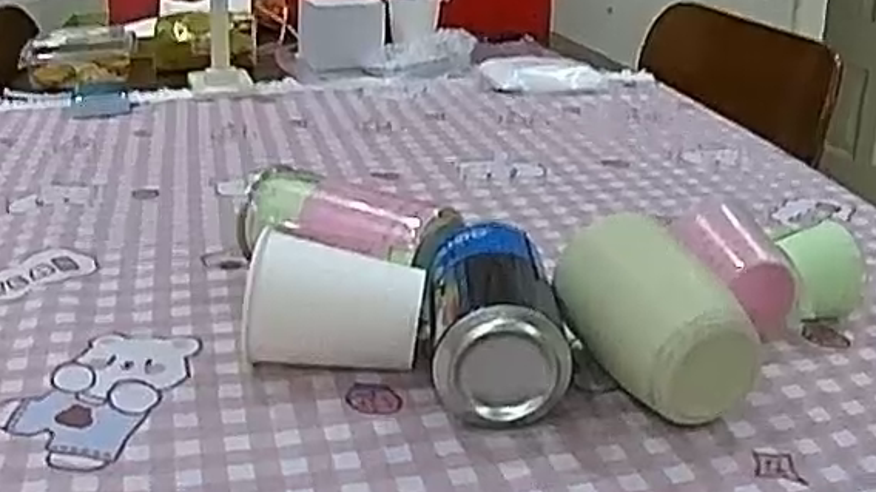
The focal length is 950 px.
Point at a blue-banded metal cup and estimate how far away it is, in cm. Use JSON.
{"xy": [497, 326], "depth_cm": 42.7}
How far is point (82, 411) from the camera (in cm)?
43.7
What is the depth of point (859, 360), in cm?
53.2
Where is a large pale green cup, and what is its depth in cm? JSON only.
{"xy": [656, 313], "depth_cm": 44.9}
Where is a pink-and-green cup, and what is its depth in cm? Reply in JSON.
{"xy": [338, 213], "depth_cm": 54.5}
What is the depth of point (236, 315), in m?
0.54
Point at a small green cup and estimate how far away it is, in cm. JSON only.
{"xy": [822, 269], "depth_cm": 55.1}
